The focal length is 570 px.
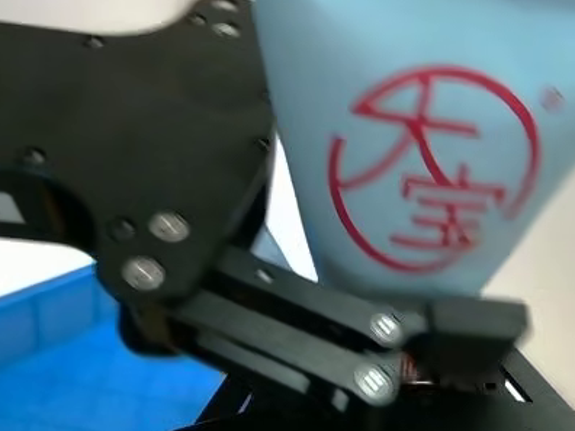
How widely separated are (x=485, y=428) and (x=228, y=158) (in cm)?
7.2

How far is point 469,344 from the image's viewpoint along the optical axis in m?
0.112

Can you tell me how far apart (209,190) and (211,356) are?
2.9 centimetres

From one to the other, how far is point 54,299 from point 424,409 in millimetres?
401

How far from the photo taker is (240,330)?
93mm

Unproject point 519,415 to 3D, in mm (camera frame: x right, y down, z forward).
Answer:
(46, 40, 110)

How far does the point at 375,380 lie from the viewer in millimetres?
102

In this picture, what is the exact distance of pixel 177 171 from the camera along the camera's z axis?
0.106 m

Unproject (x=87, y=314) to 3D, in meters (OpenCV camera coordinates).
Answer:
(-0.160, 0.080, 0.481)

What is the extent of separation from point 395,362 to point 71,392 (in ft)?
1.332

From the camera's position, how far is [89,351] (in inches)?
18.88

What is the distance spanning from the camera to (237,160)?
0.109 metres

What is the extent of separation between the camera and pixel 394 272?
105 mm

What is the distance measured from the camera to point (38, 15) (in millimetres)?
824

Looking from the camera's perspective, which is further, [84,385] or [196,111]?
[84,385]

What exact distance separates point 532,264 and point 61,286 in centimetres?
40.0

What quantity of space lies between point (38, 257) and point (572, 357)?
497mm

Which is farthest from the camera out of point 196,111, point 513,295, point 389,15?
point 513,295

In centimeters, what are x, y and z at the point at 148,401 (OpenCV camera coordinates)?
(-10.6, 14.4, 45.7)

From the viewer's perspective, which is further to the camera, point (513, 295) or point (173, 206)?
point (513, 295)

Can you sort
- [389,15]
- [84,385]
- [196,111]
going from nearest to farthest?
1. [389,15]
2. [196,111]
3. [84,385]

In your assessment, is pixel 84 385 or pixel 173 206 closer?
pixel 173 206

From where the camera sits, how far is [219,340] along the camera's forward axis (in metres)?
0.095
